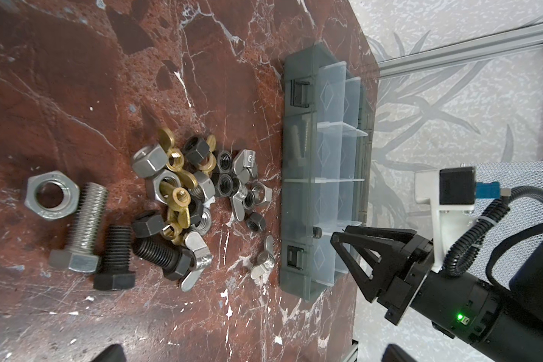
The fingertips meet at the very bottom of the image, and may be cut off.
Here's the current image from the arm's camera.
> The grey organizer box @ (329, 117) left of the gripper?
no
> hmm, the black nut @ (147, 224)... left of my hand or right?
left
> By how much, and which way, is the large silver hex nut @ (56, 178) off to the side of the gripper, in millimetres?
left 109 millimetres
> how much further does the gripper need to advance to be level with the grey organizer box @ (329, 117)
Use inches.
12.2 inches
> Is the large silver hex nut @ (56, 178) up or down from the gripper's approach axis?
up
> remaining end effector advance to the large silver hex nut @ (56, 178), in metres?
0.072 metres
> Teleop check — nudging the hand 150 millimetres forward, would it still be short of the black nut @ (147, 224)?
no
